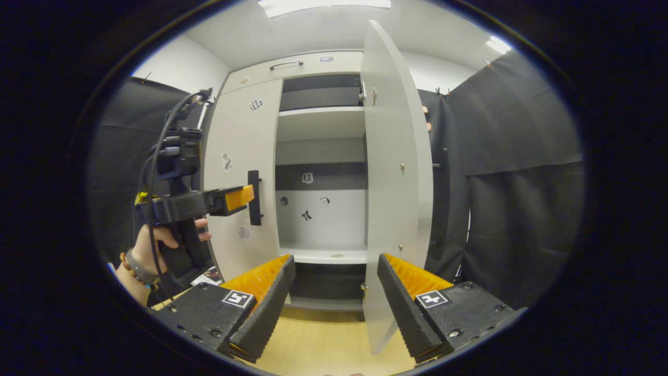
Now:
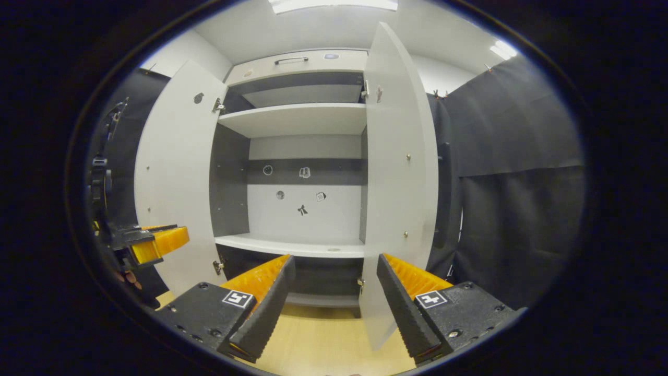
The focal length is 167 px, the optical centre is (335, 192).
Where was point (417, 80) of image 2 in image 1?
[409, 80]
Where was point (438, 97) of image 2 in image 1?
[440, 95]
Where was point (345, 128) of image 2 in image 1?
[345, 132]
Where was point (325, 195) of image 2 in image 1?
[328, 200]
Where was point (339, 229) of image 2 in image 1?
[343, 234]
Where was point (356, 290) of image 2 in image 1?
[359, 294]
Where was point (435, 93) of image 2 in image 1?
[437, 91]
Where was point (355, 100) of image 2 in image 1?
[354, 103]
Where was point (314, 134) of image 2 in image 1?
[315, 139]
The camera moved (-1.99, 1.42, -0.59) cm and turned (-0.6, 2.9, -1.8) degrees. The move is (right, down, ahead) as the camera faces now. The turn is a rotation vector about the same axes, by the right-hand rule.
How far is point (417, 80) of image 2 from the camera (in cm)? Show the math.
Match in image 1: (409, 80)
Lens distortion: too large to triangulate
Estimated depth ≈ 13.5 cm
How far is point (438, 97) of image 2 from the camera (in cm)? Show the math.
Match in image 1: (440, 95)
Lens distortion: too large to triangulate
Estimated depth ≈ 92.0 cm
